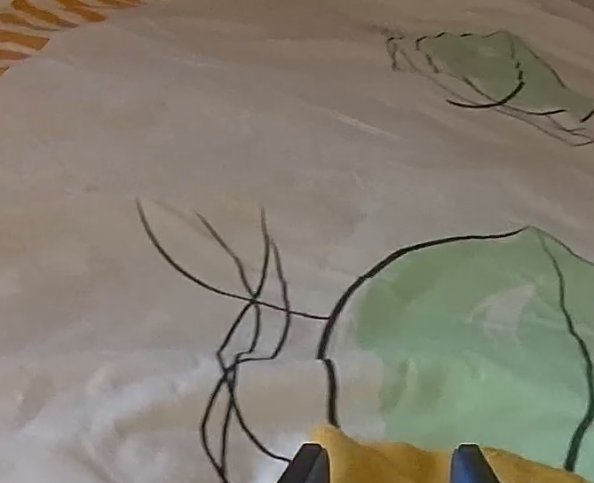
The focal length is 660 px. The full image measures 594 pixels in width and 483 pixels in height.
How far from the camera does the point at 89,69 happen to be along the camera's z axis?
427 mm

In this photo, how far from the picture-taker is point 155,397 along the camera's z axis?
229 mm

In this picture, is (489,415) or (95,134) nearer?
(489,415)

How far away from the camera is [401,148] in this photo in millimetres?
470

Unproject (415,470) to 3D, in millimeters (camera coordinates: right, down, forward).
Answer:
(44, 87, 239)

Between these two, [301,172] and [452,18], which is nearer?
[301,172]

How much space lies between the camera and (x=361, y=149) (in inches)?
17.78

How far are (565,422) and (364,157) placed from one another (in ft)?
0.756

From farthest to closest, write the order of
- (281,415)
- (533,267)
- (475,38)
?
(475,38) > (533,267) > (281,415)

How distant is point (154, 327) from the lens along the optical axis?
0.260 meters

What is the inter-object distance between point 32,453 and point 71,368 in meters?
0.040

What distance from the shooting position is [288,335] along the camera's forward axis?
0.933ft

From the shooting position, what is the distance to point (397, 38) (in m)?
0.699

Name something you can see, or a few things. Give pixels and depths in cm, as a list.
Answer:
- bed (43,250): 27.4 cm

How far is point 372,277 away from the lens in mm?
336

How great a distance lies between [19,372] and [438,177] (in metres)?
0.316

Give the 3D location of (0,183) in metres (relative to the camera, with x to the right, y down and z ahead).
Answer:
(-0.146, -0.031, 0.302)

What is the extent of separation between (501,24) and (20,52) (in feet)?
2.108
